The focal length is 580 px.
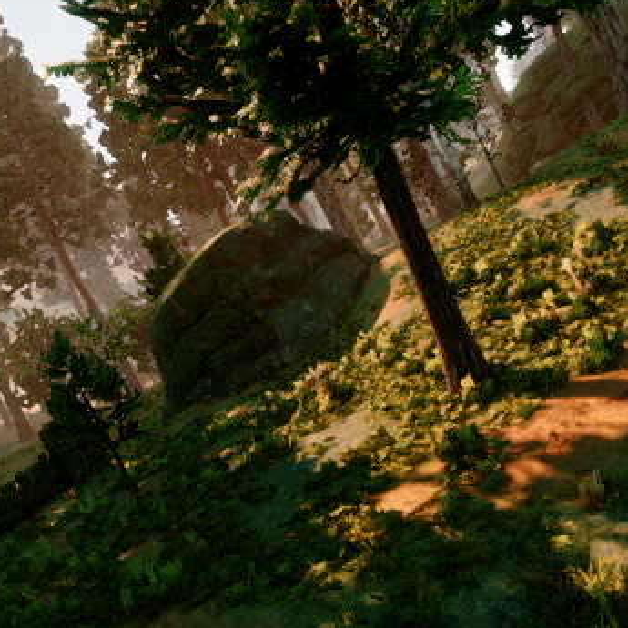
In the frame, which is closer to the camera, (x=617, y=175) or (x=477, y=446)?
(x=477, y=446)

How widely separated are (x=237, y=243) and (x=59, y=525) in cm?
994

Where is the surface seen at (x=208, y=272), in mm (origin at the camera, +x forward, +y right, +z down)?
(18976, -3434, -1333)

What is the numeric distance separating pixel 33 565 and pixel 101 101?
43322 mm

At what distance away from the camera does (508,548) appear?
4.70 m

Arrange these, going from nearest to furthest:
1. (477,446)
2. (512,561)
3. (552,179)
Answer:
1. (512,561)
2. (477,446)
3. (552,179)

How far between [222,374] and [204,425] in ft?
11.6

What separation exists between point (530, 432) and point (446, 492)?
4.79ft

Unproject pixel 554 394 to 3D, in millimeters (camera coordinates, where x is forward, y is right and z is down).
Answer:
(7514, 3105, 1046)

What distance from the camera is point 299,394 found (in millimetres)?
13272

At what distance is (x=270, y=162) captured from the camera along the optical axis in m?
5.84

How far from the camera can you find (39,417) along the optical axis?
5781 cm

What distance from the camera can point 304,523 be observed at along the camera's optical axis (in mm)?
6248

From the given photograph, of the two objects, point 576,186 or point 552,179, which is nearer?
point 576,186

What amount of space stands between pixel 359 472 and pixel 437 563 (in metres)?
2.47

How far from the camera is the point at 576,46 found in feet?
137

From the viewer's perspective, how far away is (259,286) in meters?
18.9

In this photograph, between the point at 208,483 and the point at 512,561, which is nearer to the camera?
the point at 512,561

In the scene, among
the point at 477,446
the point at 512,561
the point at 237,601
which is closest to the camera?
the point at 512,561

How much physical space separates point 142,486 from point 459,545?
30.5ft

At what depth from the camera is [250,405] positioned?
52.2 feet

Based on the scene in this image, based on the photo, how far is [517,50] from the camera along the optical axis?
8436 mm

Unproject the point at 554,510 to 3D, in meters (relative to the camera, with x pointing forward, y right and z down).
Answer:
(4.95, 2.05, 1.69)
